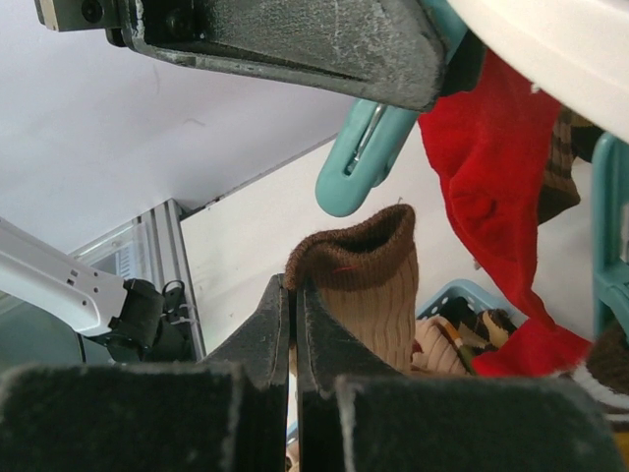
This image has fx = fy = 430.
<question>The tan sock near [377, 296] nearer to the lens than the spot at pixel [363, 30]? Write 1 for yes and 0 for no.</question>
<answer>0</answer>
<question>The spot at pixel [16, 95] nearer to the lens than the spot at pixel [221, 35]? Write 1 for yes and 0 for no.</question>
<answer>0</answer>
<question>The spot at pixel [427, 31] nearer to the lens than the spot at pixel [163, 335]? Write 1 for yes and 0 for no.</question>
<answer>1</answer>
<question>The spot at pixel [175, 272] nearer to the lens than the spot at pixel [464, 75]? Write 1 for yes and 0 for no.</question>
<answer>0</answer>
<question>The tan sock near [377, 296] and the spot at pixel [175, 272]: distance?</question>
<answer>57.5 cm.</answer>
